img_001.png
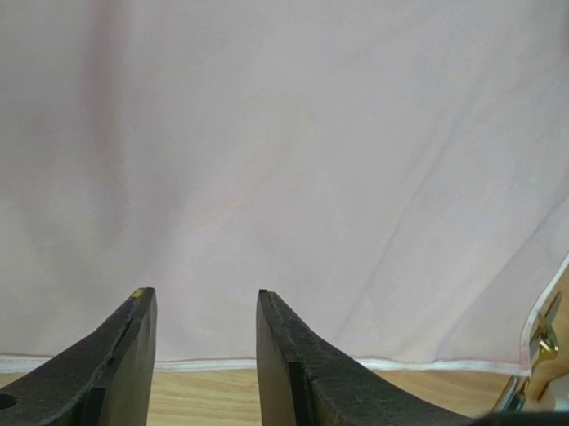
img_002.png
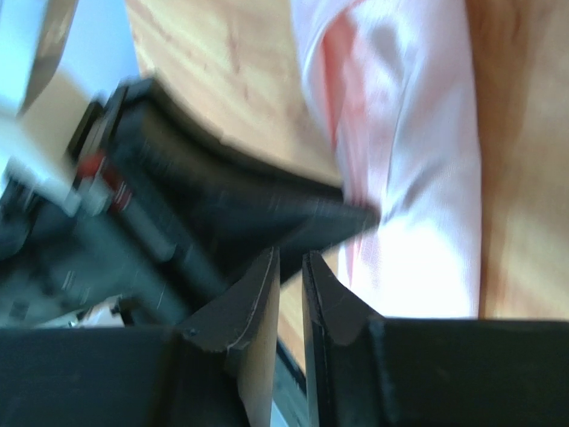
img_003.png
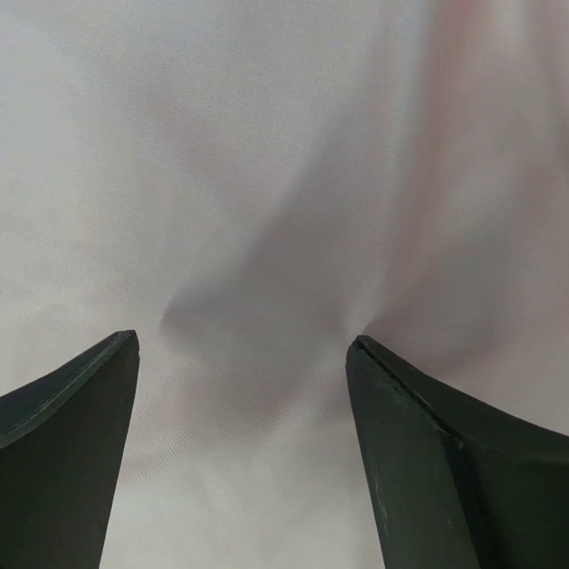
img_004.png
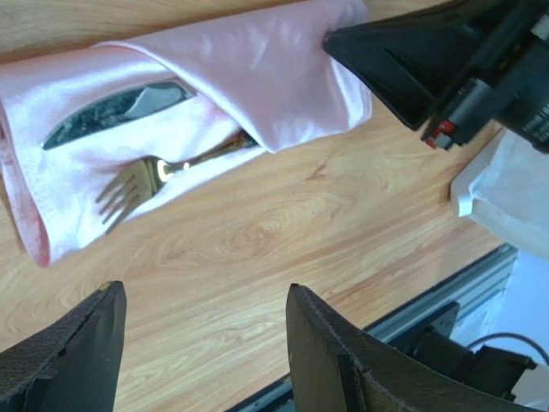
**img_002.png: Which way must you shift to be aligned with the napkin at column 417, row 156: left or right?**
Right, I think.

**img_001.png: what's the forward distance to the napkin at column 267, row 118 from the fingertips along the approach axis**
3.8 inches or so.

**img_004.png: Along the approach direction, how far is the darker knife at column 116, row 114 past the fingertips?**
4.5 inches.

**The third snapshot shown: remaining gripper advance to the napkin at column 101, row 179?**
1.7 inches from the fingertips.

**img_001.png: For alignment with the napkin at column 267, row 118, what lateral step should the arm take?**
Probably 1.0 inches to the right.

